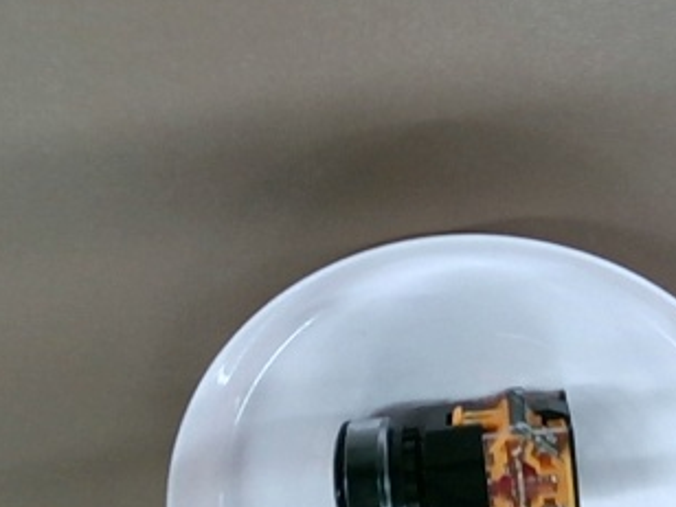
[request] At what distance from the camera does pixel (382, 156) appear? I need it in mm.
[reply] 245mm.
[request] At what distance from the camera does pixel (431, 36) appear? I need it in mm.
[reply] 234mm.
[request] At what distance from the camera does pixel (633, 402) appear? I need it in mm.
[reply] 240mm.
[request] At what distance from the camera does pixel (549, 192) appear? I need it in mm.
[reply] 236mm.
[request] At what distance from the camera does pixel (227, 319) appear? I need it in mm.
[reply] 267mm.
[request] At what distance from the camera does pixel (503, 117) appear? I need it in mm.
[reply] 234mm.
